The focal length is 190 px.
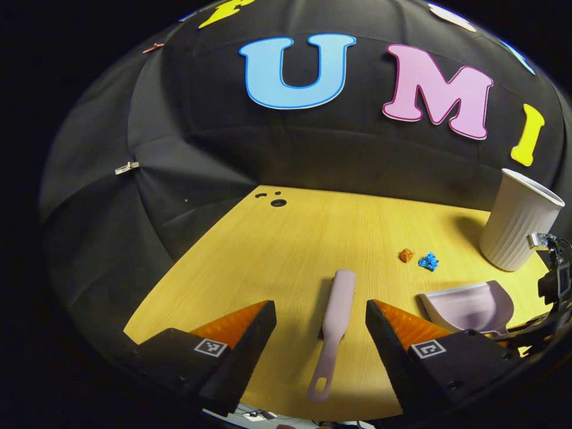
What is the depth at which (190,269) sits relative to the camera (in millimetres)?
369

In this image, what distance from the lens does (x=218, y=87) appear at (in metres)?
0.417

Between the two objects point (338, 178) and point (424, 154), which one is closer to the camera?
point (424, 154)

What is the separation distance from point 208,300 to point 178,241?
435 mm

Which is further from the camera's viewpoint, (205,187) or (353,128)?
(205,187)

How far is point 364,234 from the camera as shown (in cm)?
44.3

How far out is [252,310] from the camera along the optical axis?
4.83 inches

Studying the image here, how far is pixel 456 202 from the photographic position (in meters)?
0.465

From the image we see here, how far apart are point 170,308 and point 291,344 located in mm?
236

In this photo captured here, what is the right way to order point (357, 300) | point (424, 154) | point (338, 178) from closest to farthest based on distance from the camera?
point (357, 300)
point (424, 154)
point (338, 178)

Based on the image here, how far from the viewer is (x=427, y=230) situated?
1.404ft

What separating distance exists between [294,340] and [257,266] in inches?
7.43

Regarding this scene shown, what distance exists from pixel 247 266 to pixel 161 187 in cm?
48.0

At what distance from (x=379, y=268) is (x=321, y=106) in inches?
17.75

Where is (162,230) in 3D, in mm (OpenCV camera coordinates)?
(-461, 64, 595)

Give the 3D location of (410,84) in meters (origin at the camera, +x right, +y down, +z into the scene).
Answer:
(0.266, -0.350, 0.268)

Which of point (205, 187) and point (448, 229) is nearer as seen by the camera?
point (448, 229)

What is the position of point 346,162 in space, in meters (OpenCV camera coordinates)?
(0.168, -0.169, 0.506)

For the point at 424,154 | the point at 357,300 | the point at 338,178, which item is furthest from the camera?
the point at 338,178

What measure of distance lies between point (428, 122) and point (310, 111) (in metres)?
0.307

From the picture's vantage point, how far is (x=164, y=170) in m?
0.562

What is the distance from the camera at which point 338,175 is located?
54.5 centimetres

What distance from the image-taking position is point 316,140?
1.575 ft
